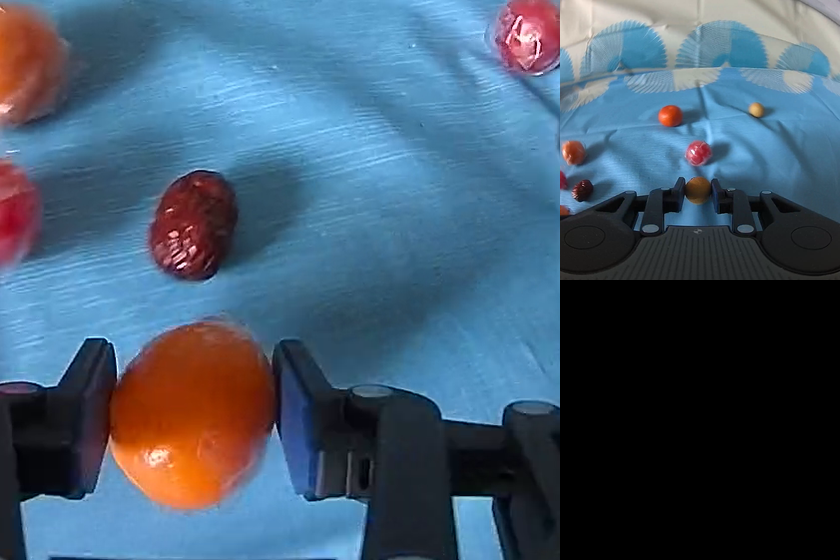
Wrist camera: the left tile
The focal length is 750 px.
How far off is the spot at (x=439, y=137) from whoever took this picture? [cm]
23.9 cm
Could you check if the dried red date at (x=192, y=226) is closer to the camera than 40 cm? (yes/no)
Yes
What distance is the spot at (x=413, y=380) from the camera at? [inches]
7.9 in
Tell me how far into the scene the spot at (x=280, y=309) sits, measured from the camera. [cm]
20.1 cm
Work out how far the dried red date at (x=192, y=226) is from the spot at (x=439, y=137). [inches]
3.7 in
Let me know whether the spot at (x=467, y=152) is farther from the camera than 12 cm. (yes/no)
Yes
